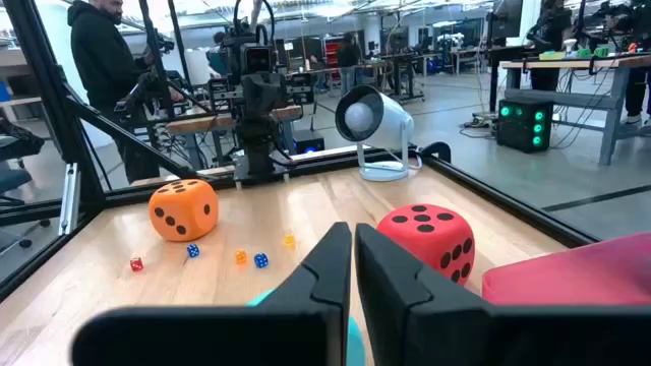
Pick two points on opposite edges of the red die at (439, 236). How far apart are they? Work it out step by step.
Real size ≈ 9.2 cm
Opposite edges: (396, 210), (473, 258)
Apparent size = sqrt((473 - 396)^2 + (258 - 210)^2) = 91 px
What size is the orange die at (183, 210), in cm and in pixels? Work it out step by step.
Real size ≈ 9.6 cm
Opposite edges: (183, 180), (183, 240)
Apparent size = 240 - 180 = 60 px
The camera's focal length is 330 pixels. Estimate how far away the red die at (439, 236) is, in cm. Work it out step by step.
Distance = focal length * real size / apparent size = 330 * 9.2 / 91 = 33.4 cm
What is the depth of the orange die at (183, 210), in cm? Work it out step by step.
Distance = focal length * real size / apparent size = 330 * 9.6 / 60 = 52.8 cm
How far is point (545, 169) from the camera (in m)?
2.657
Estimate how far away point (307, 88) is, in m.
0.620
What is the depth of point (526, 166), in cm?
277.5
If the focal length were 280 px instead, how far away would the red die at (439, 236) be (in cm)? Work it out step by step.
Distance = focal length * real size / apparent size = 280 * 9.2 / 91 = 28.3 cm
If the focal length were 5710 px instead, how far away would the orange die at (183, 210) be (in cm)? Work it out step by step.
Distance = focal length * real size / apparent size = 5710 * 9.6 / 60 = 913.6 cm
